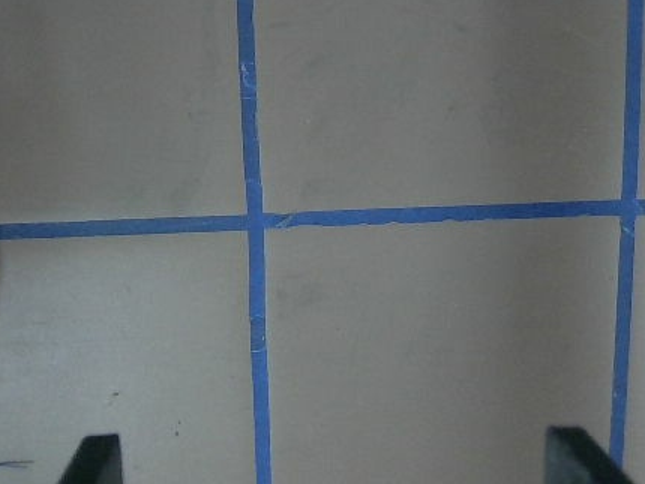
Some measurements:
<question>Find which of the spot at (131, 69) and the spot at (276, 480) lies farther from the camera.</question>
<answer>the spot at (276, 480)</answer>
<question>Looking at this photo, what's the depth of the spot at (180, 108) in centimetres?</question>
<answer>41.6 centimetres</answer>
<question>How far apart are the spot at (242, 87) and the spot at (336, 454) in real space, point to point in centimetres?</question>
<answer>24.8 centimetres</answer>
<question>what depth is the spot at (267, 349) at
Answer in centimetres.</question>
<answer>45.4 centimetres</answer>
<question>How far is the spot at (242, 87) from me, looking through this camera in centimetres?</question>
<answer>41.7 centimetres</answer>
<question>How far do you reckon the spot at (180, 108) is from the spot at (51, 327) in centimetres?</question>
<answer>16.2 centimetres</answer>
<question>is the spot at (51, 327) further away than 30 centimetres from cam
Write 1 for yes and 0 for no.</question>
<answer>1</answer>
